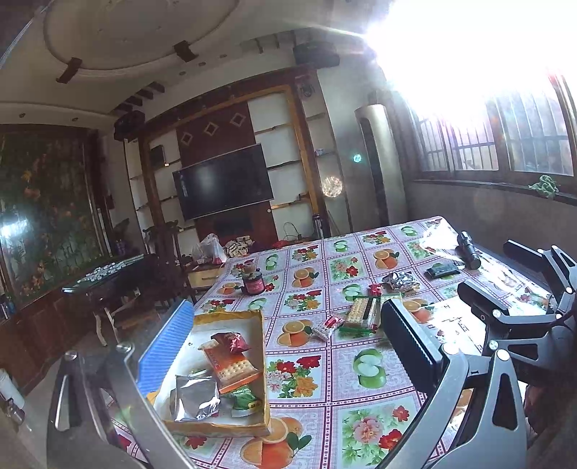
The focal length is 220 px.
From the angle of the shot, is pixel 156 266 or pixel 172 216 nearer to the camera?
pixel 156 266

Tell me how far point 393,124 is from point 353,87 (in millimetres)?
691

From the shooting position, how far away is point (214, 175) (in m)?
2.543

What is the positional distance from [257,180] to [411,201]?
5.779 ft

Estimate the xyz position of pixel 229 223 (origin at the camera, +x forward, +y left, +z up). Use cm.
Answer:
(279.4, 72.8, 18.1)

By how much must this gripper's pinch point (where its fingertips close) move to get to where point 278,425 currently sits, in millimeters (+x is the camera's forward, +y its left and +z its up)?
(79, 9, -205)

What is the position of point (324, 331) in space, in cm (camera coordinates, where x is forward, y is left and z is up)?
(37.7, -7.0, -17.0)

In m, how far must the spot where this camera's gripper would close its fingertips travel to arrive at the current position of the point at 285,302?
0.430

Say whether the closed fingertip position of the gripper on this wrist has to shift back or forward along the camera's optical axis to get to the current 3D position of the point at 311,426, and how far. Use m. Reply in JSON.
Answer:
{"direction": "forward", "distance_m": 0.069}

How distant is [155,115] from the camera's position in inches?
99.72

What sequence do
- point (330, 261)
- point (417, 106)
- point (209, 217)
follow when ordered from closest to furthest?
point (330, 261) < point (417, 106) < point (209, 217)

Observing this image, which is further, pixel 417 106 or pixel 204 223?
pixel 204 223

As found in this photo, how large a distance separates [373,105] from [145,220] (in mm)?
3320

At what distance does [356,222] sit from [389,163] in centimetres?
78.8

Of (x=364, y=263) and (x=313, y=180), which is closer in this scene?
(x=364, y=263)

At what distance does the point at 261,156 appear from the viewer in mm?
2435

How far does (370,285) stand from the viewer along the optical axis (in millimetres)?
491

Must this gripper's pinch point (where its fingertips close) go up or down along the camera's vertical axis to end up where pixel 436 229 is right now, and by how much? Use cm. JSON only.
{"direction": "up", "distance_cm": 6.2}

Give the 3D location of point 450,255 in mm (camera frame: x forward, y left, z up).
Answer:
(504, -467, -51)

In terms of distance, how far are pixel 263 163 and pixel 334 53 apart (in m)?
1.721

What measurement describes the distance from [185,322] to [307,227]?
2.627m

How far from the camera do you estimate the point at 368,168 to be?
2.319m

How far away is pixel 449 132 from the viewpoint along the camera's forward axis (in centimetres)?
135.8

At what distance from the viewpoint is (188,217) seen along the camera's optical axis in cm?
272.6

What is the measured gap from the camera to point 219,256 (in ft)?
8.163

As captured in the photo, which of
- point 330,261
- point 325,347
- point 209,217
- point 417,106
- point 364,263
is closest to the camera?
point 325,347

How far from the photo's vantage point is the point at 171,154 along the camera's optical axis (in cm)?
263.0
